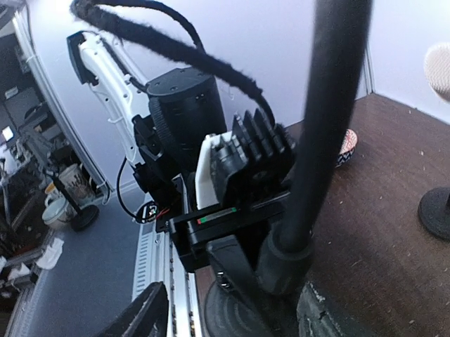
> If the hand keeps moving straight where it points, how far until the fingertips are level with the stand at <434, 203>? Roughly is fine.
It's 7in.
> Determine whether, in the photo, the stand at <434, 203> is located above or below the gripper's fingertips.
In the photo, the stand at <434, 203> is above the gripper's fingertips.
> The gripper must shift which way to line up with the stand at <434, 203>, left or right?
Right for the stand at <434, 203>.
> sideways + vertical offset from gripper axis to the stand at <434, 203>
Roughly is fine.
Move 13in right and 3in down.
